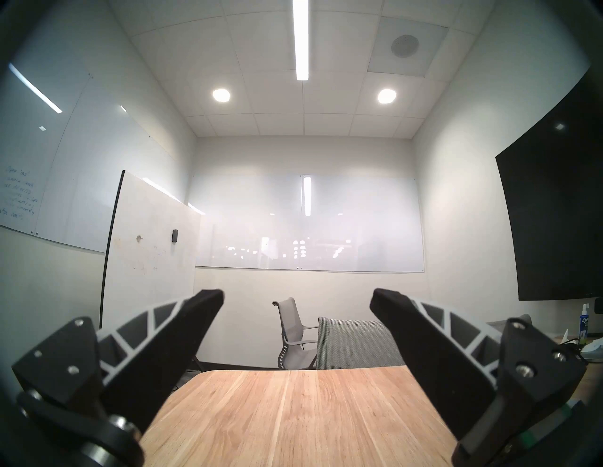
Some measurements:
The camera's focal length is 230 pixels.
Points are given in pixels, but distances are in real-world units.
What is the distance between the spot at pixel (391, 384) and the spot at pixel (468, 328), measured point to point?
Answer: Approximately 80.2 cm.
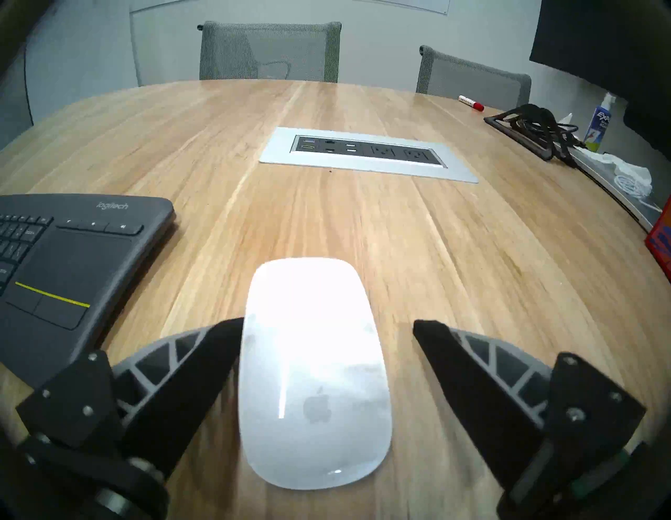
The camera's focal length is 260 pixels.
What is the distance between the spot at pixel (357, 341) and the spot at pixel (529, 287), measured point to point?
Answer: Approximately 14.2 cm.
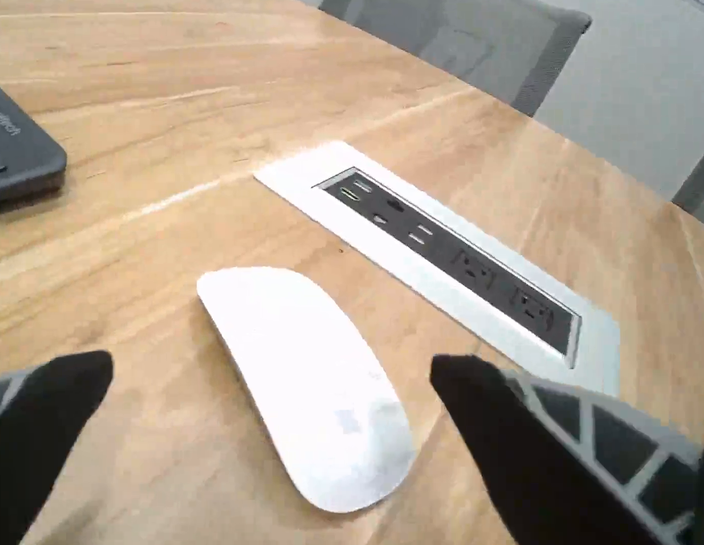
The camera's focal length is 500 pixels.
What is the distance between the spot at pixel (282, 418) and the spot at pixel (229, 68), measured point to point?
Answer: Approximately 36.7 cm.
